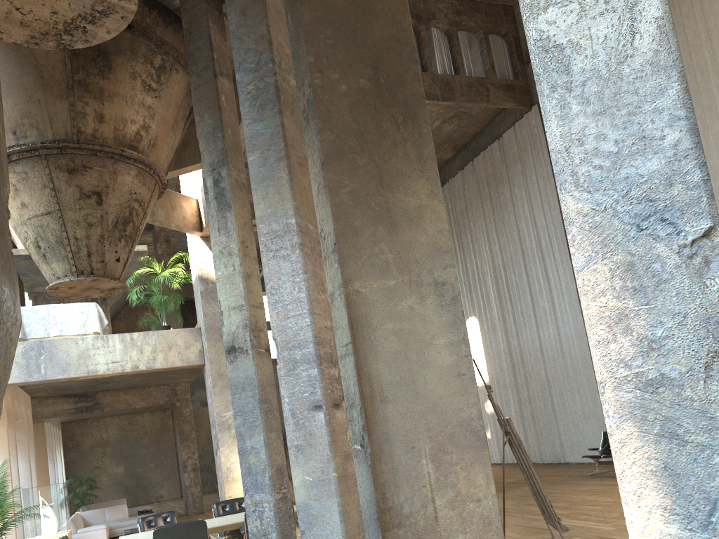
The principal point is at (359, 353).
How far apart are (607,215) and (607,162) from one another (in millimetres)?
128

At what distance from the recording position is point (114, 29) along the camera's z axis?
2.91 m

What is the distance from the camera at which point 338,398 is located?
4.15m

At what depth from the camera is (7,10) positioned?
2.69 m

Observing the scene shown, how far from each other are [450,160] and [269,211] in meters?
15.9

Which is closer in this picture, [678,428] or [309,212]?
[678,428]

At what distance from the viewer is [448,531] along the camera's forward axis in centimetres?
495

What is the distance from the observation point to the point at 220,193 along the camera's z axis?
5.98 m

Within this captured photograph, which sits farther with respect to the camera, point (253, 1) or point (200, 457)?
point (200, 457)

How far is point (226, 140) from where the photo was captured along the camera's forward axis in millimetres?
6026

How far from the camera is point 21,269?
13.3 metres

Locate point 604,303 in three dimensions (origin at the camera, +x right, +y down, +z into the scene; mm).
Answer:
(584, -118, 1472)

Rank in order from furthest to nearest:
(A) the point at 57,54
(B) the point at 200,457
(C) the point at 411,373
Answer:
(B) the point at 200,457 → (A) the point at 57,54 → (C) the point at 411,373

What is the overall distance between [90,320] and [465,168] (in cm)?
1134

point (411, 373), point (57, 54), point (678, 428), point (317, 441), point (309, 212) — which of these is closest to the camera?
point (678, 428)

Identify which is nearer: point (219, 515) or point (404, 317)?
point (404, 317)

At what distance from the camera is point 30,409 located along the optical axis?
1587 cm

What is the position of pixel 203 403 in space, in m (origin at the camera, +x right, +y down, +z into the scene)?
(-6.98, 2.25, 27.56)

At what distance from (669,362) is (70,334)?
1181cm

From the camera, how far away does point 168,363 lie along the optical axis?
37.5 feet

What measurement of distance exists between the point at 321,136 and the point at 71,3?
8.66 ft

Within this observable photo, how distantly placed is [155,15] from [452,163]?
1355cm

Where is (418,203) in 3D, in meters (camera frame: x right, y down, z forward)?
(0.51, -1.30, 5.38)
